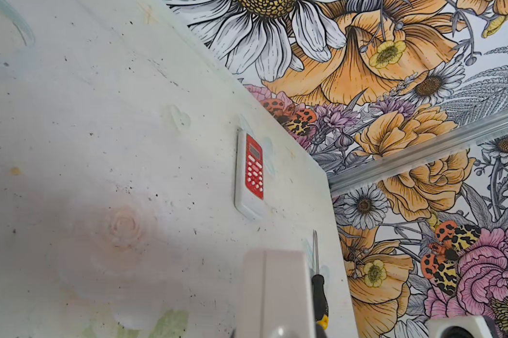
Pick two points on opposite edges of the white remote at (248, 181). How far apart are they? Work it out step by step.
Real size: about 13.2 cm
Edge pixels: (247, 131), (250, 219)
Apparent size = sqrt((250 - 247)^2 + (219 - 131)^2) = 88 px
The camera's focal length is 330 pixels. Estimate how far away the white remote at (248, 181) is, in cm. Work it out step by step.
Distance = focal length * real size / apparent size = 330 * 13.2 / 88 = 49.5 cm
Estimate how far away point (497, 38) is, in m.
0.590
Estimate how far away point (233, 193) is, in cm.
44.4
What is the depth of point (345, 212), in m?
0.910
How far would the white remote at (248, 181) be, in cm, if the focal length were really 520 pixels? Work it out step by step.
Distance = focal length * real size / apparent size = 520 * 13.2 / 88 = 78.0 cm
